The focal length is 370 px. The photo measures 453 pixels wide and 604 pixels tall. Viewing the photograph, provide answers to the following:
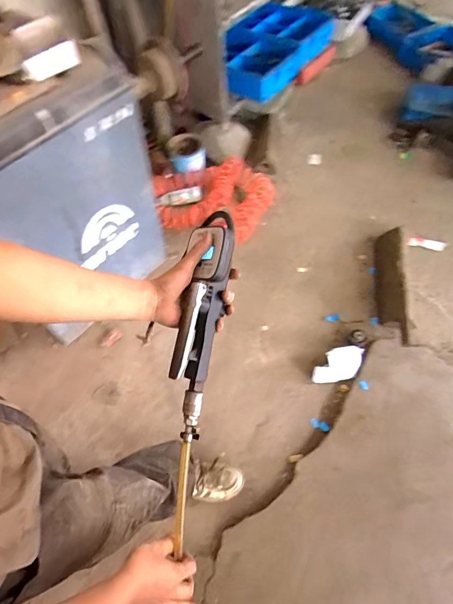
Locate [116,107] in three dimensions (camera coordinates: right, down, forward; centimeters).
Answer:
(-29.0, -50.4, 97.8)

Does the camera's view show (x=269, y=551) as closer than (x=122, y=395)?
Yes

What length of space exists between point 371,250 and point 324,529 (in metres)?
1.09

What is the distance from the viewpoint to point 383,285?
1.53 m

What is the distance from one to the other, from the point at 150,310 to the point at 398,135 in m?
2.21

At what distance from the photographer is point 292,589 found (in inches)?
39.20

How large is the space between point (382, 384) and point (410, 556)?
50.3 centimetres

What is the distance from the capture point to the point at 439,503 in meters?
1.10

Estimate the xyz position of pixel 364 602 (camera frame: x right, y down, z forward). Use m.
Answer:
(0.366, 0.804, 0.985)

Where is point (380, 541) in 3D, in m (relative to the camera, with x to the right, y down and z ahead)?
(0.436, 0.683, 1.061)

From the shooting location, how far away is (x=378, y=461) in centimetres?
116.1

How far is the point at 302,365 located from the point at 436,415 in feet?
1.47

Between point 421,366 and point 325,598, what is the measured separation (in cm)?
79.3

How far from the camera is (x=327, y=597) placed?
0.99 metres

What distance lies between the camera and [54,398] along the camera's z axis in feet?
4.05

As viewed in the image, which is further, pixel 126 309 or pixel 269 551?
pixel 269 551

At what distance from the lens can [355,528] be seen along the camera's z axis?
108.0 cm

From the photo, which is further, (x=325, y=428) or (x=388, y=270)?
(x=388, y=270)

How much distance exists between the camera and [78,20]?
1.51 m

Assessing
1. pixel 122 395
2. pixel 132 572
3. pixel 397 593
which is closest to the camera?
pixel 132 572

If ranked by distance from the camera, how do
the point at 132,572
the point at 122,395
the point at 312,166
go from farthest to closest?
the point at 312,166, the point at 122,395, the point at 132,572

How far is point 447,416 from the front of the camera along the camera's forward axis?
4.095 feet

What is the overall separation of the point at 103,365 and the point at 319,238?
1.03m
